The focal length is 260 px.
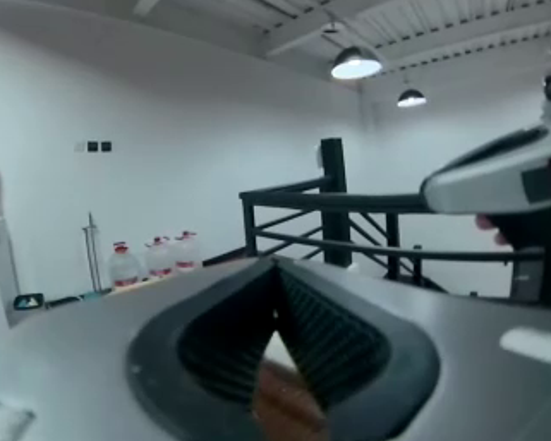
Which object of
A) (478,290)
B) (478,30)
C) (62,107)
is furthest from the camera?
(478,290)

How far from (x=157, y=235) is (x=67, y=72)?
1605 millimetres

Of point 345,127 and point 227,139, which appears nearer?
point 227,139

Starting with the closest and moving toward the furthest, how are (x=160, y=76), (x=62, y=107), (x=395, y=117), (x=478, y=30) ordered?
(x=62, y=107)
(x=160, y=76)
(x=478, y=30)
(x=395, y=117)

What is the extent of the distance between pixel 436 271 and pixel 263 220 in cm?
386.0

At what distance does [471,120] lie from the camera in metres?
4.140

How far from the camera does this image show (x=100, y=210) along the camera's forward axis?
189.3 centimetres

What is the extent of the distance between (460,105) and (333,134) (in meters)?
2.710

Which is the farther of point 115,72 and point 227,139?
point 227,139

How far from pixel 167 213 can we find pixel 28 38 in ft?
6.273

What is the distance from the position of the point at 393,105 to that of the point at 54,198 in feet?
19.793

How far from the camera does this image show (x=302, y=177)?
3896mm

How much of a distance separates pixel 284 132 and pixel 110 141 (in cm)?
229.1

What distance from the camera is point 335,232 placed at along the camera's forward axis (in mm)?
2187

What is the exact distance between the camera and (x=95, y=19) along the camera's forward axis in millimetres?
1436

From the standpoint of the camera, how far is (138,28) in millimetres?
1730

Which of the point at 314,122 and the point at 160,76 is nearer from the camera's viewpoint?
the point at 160,76

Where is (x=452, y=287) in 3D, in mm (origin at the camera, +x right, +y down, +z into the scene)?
(3375, 1477, 4713)

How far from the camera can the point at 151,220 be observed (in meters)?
2.245

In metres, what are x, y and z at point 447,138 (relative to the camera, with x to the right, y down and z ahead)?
(3.505, -1.449, 4.535)

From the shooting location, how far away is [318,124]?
4110mm

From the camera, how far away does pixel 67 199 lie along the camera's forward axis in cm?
168.6

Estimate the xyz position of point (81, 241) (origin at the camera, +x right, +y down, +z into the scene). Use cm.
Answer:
(-151.5, 25.4, 181.7)
